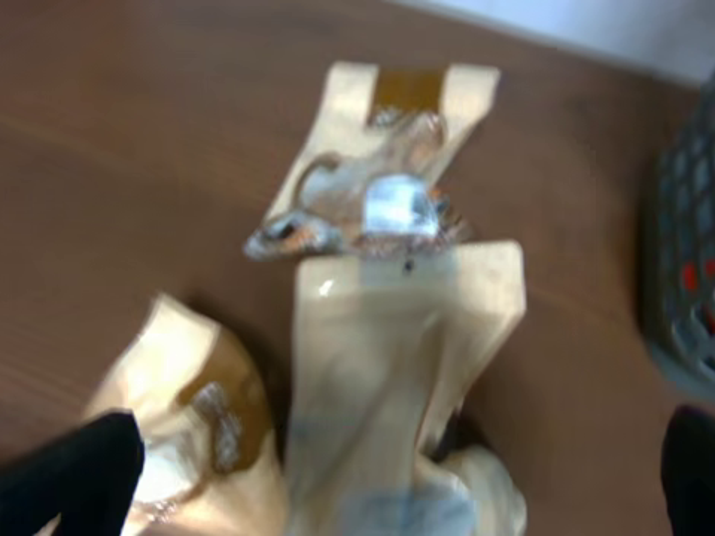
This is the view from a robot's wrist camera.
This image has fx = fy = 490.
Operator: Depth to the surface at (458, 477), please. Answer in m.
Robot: Roughly 0.237 meters from the viewpoint.
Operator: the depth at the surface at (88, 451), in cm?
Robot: 7.9 centimeters or so.
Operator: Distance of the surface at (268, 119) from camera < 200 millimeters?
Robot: nope
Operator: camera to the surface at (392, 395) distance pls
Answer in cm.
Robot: 27.1 centimeters, roughly.
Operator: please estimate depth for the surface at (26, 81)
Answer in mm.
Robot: Looks like 440 millimeters.
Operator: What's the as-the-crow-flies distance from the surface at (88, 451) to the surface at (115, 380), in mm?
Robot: About 228 millimeters apart.
